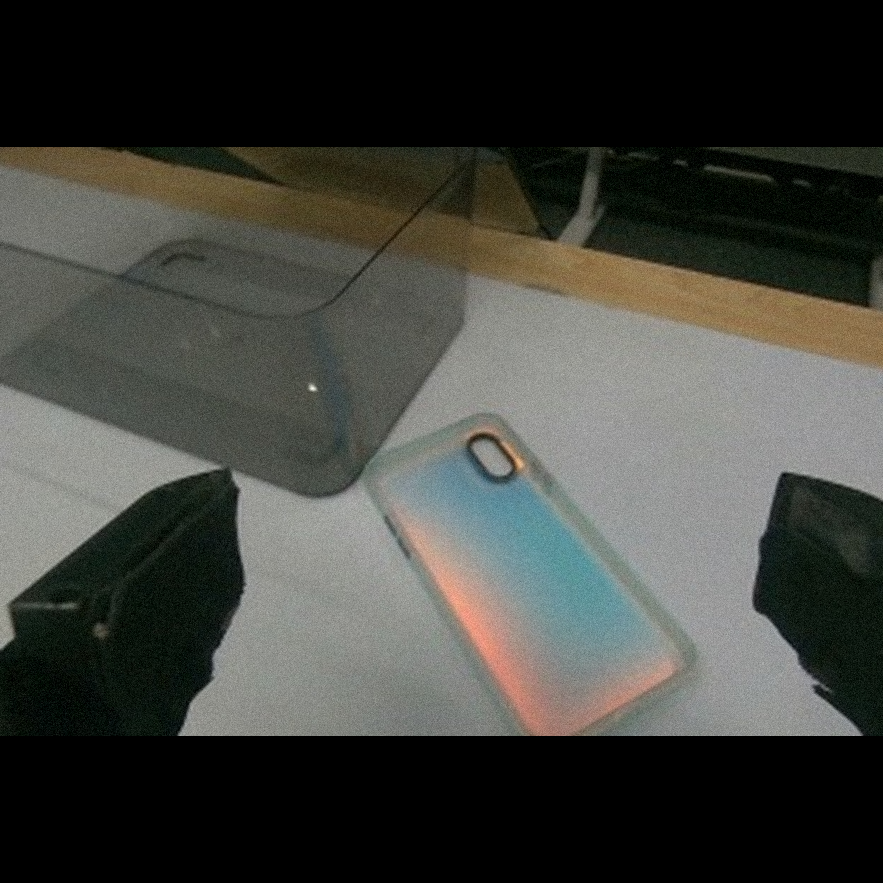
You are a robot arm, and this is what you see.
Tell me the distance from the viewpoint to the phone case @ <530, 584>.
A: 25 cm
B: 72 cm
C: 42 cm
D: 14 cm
A
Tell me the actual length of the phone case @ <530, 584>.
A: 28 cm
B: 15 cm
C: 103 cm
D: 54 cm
B
